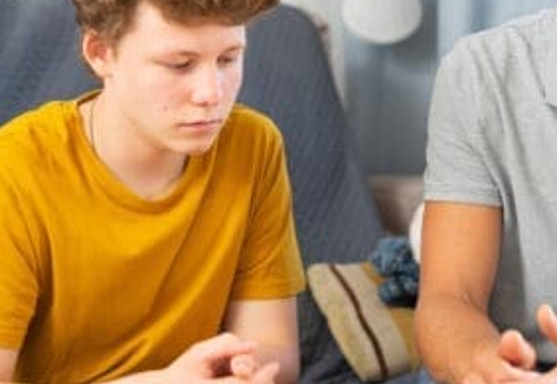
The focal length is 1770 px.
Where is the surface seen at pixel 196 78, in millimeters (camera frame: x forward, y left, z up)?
(1695, 78, 109)

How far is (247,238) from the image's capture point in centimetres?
190

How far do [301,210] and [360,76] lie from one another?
71cm

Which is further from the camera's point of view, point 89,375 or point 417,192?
point 417,192

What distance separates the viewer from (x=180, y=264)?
6.04 ft

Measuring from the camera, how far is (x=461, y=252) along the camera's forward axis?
6.50ft

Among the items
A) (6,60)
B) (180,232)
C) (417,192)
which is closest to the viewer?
(180,232)

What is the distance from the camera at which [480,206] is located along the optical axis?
6.55 ft

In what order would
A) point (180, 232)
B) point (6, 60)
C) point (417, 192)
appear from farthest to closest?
1. point (417, 192)
2. point (6, 60)
3. point (180, 232)

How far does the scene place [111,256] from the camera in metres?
1.78

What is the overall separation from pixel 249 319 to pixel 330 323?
638mm

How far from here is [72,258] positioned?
1.77m

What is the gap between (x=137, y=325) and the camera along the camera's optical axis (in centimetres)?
184

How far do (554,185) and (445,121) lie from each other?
147 millimetres

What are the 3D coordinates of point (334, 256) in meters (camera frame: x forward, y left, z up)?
(2.69, -0.09, -0.10)

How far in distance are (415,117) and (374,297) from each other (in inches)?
32.8

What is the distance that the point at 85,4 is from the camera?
5.78ft

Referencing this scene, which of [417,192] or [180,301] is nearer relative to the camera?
[180,301]

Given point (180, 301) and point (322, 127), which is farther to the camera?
point (322, 127)

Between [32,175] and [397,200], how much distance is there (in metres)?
1.30

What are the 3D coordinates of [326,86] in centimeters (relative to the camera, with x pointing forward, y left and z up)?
(286, -8, 17)

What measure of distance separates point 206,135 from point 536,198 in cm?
48

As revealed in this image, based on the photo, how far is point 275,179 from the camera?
1.93 m
